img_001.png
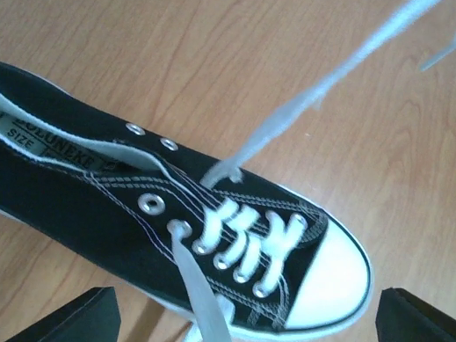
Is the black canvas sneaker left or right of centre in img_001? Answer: left
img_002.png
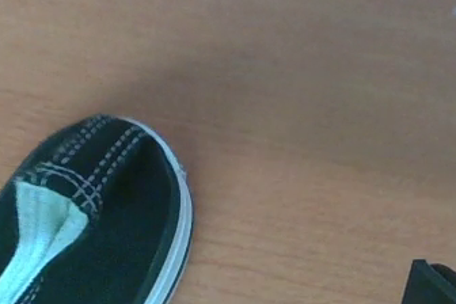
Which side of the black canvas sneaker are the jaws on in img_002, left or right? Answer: right
